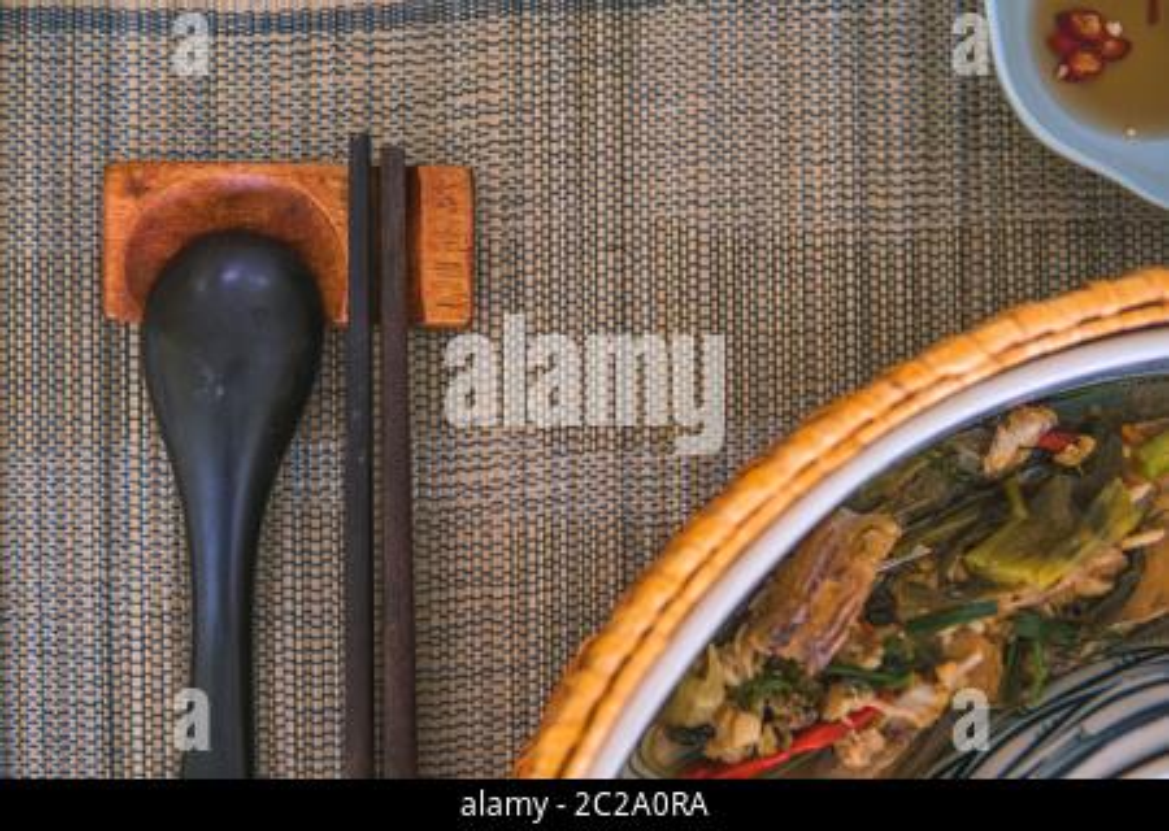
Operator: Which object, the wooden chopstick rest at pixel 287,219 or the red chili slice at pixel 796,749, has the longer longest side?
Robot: wooden chopstick rest
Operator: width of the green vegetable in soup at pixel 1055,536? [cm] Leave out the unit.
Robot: 2
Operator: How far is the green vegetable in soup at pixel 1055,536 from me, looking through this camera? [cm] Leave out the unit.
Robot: 50
